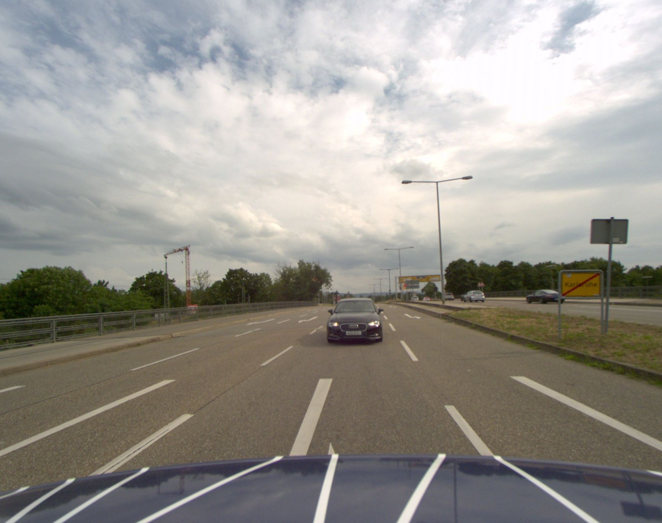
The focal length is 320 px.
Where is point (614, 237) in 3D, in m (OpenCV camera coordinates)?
(6.81, -0.55, 7.57)

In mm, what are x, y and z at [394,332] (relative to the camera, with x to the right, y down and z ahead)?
(2577, 2903, 12586)

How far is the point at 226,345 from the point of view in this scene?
11410 mm

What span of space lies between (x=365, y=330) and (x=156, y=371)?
229 inches

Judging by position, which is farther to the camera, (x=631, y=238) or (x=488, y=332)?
(x=488, y=332)

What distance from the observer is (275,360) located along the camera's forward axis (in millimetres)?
8196

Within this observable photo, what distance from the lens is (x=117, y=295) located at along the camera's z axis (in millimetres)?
73332

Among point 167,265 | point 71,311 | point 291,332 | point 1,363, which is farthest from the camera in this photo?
point 71,311

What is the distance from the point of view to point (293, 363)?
7605 millimetres

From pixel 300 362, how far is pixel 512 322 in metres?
8.63

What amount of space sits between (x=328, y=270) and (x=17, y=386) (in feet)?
216

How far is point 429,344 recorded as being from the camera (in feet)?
31.6

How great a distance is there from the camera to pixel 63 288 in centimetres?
6366

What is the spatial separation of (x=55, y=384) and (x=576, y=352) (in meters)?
11.8

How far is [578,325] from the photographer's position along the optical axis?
9.74 metres

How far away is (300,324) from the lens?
59.7ft

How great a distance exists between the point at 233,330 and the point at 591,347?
15.4 m

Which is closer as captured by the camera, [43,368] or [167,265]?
[43,368]

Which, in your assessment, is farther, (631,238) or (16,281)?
(16,281)

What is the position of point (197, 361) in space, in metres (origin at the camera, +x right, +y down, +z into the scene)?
(-3.67, 2.77, 8.49)

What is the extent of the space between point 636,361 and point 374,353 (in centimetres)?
539

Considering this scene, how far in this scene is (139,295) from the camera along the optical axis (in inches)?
2876

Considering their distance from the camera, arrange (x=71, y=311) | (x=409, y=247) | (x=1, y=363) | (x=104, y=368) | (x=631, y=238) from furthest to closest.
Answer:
(x=71, y=311) > (x=409, y=247) > (x=1, y=363) > (x=104, y=368) > (x=631, y=238)
